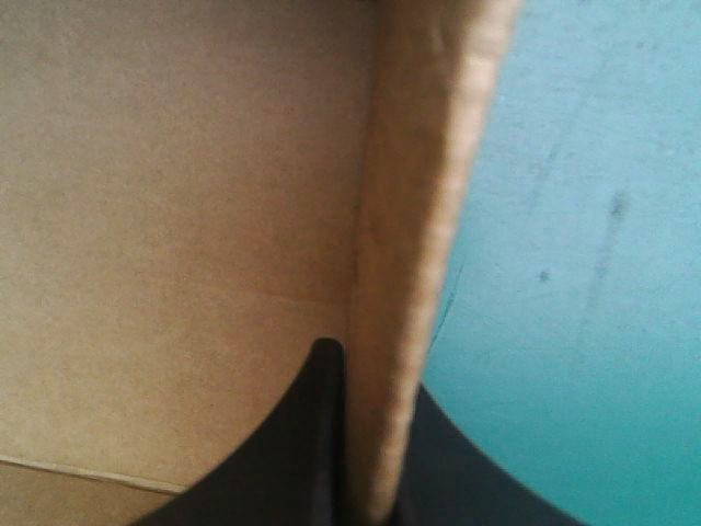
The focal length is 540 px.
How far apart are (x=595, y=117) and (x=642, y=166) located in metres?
0.025

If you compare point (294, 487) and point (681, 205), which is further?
point (681, 205)

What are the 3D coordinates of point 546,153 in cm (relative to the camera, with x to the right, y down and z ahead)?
(7.3, -3.1, 20.1)

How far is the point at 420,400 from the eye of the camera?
94 mm

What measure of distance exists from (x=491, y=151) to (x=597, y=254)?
0.185 feet

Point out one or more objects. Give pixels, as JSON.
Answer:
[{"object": "tray floor", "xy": [176, 197]}]

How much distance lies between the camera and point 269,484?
6.8 cm

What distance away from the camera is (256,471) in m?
0.071

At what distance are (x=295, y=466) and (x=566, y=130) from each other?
0.553 ft

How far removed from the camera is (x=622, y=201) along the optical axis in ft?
0.664

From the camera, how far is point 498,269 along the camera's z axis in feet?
0.684

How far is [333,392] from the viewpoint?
94 mm

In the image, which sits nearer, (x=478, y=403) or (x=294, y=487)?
(x=294, y=487)

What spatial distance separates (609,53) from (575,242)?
69 mm

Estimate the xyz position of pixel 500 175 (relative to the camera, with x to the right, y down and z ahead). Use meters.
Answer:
(0.056, -0.023, 0.203)

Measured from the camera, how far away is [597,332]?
21.1 centimetres

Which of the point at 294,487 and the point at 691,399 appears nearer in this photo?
the point at 294,487

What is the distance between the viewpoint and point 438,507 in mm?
63
